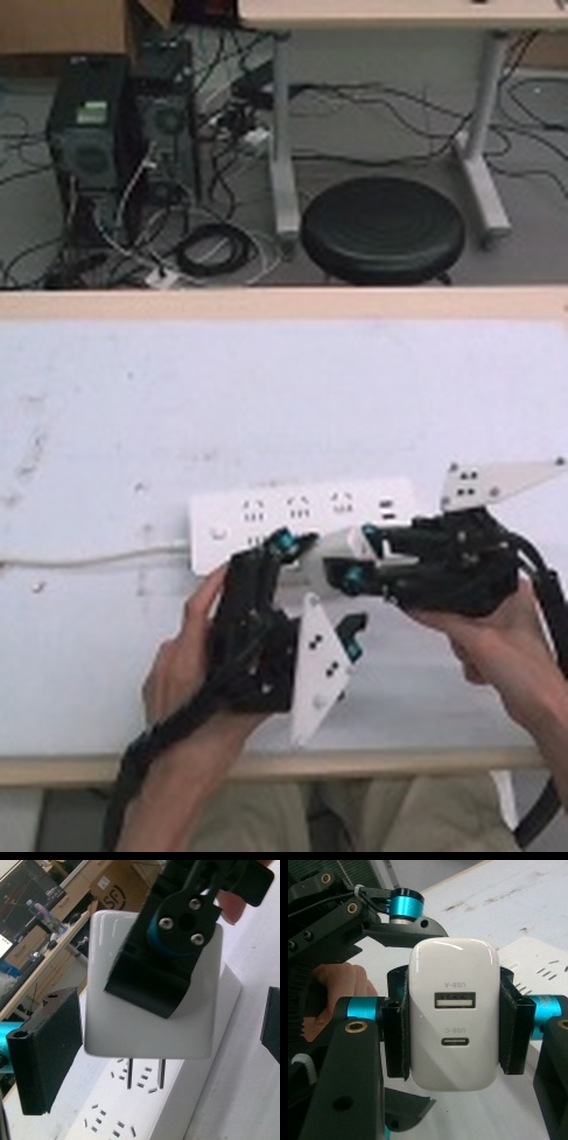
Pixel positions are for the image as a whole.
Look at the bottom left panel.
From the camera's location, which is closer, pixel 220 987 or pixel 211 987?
pixel 211 987

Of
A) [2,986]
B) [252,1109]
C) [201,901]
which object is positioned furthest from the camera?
[2,986]

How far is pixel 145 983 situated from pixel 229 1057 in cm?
14.2

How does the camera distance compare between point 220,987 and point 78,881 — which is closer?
point 220,987

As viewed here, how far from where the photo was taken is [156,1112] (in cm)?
15.9

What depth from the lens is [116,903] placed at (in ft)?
8.352

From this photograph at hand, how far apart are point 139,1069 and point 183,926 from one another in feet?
0.517

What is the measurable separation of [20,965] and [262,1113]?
2461 millimetres

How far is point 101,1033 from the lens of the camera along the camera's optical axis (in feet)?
0.239

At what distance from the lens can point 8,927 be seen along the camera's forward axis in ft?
5.415

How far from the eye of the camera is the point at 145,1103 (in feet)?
0.561

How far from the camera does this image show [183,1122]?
16.7cm

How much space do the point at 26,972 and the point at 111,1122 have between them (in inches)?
57.53

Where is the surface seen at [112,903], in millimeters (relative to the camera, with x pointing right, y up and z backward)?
(-271, 962, -2527)

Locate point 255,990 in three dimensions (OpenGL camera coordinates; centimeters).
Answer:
(9.5, 0.8, -20.4)

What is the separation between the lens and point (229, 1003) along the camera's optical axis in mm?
202

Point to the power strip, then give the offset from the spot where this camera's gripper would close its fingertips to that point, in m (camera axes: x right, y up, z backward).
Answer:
(147,1105), offset (-0.009, -0.064, -0.056)

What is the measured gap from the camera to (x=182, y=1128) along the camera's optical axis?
6.53 inches
